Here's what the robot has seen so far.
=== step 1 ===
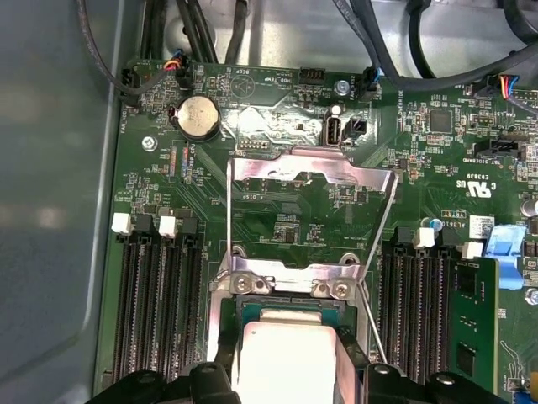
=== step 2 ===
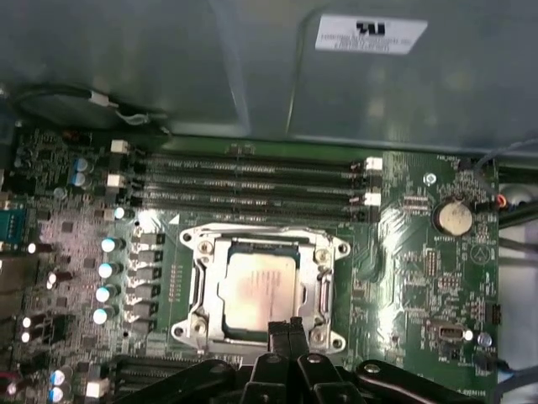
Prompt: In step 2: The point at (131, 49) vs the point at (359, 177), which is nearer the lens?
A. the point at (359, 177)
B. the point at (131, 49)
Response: B.

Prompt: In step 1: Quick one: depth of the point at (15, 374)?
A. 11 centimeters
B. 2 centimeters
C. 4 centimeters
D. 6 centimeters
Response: A.

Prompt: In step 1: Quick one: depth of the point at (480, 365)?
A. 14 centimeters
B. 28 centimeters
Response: A.

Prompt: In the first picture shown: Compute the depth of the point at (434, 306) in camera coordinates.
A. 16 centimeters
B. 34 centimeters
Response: A.

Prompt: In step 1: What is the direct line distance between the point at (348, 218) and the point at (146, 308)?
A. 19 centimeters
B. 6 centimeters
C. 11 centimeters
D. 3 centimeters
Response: C.

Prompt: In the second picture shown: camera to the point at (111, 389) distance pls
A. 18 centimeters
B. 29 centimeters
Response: A.

